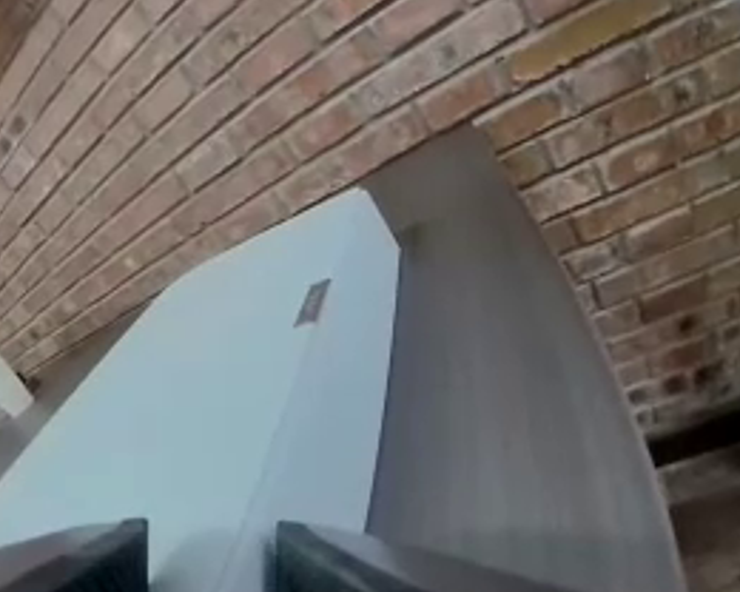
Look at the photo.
Please report the distance between the lens and pixel (x=126, y=246). (Unit: cm) Answer: Approx. 74.1 centimeters.
Please report the distance between the lens and pixel (x=459, y=89). (Unit: cm) Answer: Approx. 57.2 centimeters.
Please report the distance between the lens and pixel (x=251, y=397). (Unit: cm) Answer: Approx. 15.1 centimeters.
